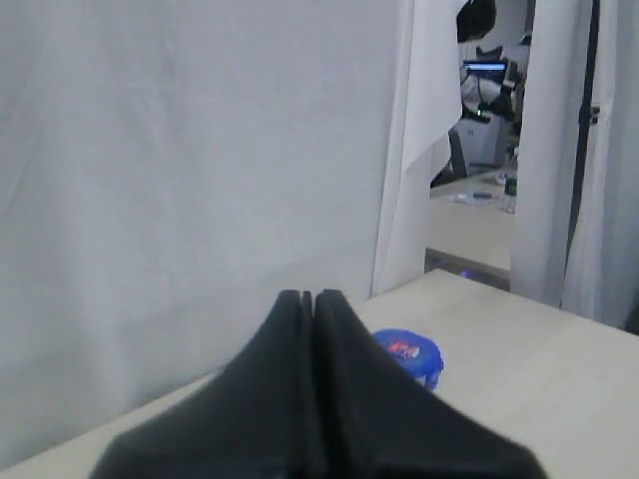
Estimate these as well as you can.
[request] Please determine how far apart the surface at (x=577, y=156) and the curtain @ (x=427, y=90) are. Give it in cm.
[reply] Approximately 38.2 cm.
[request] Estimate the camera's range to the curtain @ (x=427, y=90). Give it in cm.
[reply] Around 91.6 cm.
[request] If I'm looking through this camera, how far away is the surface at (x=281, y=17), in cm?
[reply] Somewhere near 75.4 cm.
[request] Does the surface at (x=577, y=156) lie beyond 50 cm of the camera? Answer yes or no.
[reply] Yes
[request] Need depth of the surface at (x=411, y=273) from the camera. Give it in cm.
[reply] Looks like 117.9 cm.
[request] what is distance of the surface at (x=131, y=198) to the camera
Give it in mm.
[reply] I'd say 665 mm.
